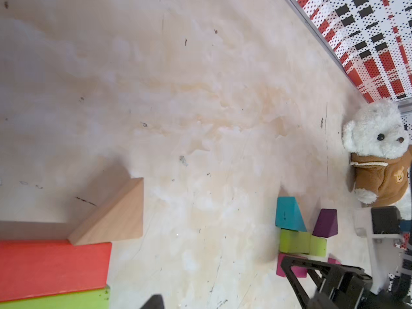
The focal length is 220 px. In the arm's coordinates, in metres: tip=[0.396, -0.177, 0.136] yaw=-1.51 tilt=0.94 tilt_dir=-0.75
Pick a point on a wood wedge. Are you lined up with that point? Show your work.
Wood wedge: pixel (113, 215)
Spot straight below the gripper: (133, 261)
Offset right in the picture ≈ -0.025 m
Offset up in the picture ≈ 0.036 m
Picture right, in the arm's axes = (cos(yaw), sin(yaw)) = (cos(-1.51), sin(-1.51)) = (0.061, -0.998)
Picture up, in the arm's axes = (-sin(yaw), cos(yaw)) = (0.998, 0.061)
Move = offset right × picture right + offset up × picture up = -0.025 × (0.061, -0.998) + 0.036 × (0.998, 0.061) = (0.034, 0.027) m
New position = tip + move = (0.396, -0.177) + (0.034, 0.027) = (0.430, -0.150) m
Distance to move = √(0.034² + 0.027²) = 0.043 m
Lined up (within 0.02 m)? 0.043 ≥ 0.02, so no
